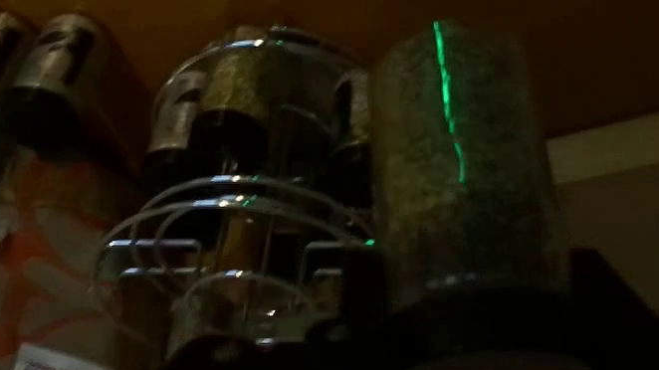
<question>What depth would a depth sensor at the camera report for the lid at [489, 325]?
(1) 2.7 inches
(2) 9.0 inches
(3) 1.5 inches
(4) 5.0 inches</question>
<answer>(4)</answer>
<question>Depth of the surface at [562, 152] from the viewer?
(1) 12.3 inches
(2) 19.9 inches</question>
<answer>(2)</answer>
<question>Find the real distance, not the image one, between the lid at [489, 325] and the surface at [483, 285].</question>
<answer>0.3 inches.</answer>
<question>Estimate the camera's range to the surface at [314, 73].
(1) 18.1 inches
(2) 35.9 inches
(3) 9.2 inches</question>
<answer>(1)</answer>
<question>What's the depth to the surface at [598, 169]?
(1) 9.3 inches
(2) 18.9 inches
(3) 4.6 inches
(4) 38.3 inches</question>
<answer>(2)</answer>
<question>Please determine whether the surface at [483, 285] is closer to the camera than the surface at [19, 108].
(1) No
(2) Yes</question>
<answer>(2)</answer>
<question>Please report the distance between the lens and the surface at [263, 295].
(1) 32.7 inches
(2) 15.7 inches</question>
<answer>(2)</answer>
